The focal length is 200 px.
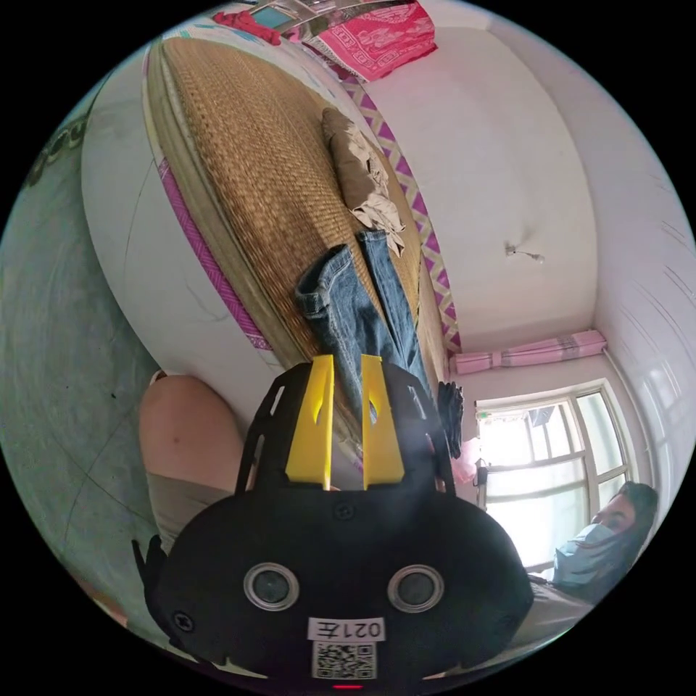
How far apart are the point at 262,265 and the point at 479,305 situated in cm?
292.7

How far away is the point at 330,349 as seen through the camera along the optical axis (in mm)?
232

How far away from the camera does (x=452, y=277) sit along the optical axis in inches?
90.12

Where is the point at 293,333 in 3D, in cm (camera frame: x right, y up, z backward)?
(-5.8, 2.2, -20.5)

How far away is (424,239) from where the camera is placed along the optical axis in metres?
2.104

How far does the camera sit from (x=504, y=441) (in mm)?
1947

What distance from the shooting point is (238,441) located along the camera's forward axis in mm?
345

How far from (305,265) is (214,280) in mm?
112

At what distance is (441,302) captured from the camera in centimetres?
253.1

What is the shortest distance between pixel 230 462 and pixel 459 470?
1850 millimetres

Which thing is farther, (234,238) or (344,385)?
(344,385)

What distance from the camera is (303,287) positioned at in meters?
0.213

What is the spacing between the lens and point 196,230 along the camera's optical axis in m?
0.138

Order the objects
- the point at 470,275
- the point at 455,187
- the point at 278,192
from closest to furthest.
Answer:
the point at 278,192, the point at 455,187, the point at 470,275

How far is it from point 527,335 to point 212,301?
137.85 inches

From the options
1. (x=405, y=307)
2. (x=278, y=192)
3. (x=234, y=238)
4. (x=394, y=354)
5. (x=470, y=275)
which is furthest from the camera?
(x=470, y=275)

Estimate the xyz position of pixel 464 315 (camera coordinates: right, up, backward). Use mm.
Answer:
(1575, 531, -2554)

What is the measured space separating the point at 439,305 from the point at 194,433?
282.8 centimetres

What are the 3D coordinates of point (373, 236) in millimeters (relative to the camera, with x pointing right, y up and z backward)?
(60, 302, -475)

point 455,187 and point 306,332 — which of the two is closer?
point 306,332

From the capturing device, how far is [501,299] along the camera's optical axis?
224.4 centimetres

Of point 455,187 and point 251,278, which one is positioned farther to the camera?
point 455,187

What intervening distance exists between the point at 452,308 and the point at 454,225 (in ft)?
3.540
